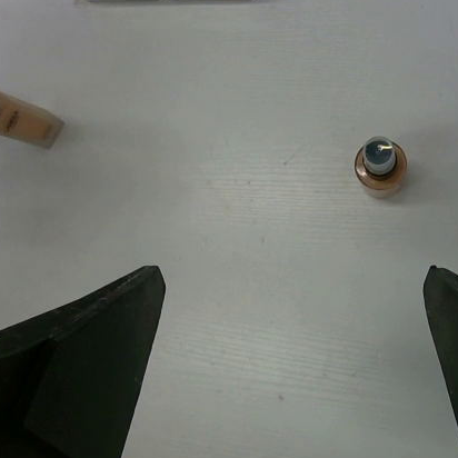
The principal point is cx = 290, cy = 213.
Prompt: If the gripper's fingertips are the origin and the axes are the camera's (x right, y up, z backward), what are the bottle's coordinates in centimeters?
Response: (-24.0, 10.3, -21.7)

